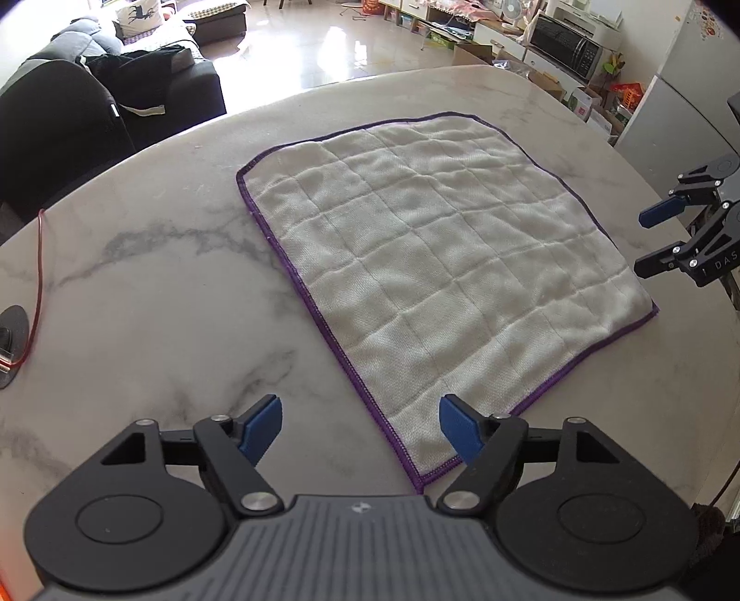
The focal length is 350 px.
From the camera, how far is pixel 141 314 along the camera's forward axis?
0.20m

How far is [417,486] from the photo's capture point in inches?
6.43

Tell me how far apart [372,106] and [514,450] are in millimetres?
340

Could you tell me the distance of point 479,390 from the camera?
18.8 centimetres

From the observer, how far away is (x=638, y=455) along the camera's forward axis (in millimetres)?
171

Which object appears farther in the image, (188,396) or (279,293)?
(279,293)

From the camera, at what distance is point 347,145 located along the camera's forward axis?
0.27 metres

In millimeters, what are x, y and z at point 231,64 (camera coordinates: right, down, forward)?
(-847, -1691, 1705)

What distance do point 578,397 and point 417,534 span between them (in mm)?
193

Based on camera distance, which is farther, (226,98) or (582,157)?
(226,98)

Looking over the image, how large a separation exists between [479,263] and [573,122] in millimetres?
325

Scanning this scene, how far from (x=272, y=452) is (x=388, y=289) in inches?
4.65

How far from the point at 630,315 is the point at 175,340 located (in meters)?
0.34

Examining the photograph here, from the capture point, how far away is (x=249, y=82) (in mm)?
1564

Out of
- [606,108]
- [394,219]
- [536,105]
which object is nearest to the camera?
[394,219]

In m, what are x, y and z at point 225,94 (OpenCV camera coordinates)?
(-0.732, -1.233, 1.496)

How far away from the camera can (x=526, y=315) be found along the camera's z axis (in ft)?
0.69

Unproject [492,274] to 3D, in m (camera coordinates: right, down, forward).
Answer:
(0.091, -0.030, 0.222)

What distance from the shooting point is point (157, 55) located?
2.024ft

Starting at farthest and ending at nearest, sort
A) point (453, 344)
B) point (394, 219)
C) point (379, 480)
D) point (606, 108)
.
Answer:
1. point (606, 108)
2. point (394, 219)
3. point (453, 344)
4. point (379, 480)

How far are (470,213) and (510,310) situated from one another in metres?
0.09

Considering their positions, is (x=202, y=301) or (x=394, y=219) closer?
(x=202, y=301)

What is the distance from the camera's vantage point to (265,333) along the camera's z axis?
19.6 centimetres
